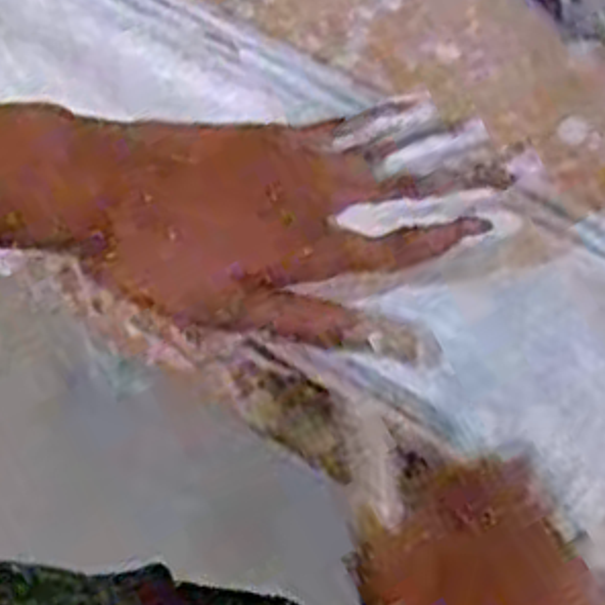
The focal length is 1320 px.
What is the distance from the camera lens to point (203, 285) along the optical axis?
0.52 m

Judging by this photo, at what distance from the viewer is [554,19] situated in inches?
24.18

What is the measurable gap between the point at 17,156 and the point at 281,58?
15.8 centimetres

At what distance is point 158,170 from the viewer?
0.51 metres

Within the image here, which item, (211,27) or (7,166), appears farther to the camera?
(211,27)

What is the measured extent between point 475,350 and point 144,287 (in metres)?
0.13

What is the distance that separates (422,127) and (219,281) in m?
0.10

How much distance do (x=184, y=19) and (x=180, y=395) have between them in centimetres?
65.4

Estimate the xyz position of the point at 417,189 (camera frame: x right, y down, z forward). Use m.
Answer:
(0.045, -0.044, 0.516)

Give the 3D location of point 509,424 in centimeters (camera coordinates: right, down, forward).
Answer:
(8.4, 4.9, 53.0)

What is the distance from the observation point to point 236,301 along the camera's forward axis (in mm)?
527

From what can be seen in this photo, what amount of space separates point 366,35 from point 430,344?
0.570 feet

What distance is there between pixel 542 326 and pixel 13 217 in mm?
210

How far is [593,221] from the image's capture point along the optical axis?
21.40 inches

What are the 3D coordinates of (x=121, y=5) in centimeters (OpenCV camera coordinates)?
(-8.0, -13.2, 61.1)

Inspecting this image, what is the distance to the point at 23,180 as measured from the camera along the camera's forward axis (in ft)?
1.60

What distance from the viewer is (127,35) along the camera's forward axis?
24.07 inches

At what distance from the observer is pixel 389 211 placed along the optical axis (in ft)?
1.69

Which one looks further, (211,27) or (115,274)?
(211,27)

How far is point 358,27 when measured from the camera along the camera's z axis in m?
0.64
